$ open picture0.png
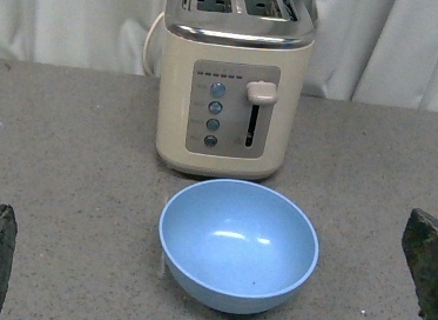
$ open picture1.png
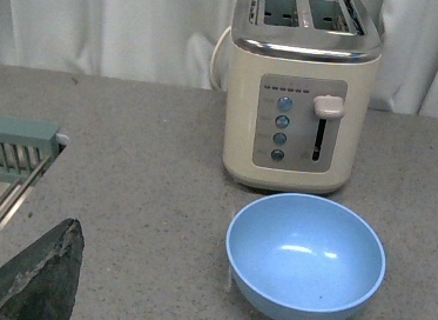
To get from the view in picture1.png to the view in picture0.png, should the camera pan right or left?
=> Right
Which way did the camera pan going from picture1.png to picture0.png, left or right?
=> Right
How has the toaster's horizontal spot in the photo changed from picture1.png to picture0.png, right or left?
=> Left
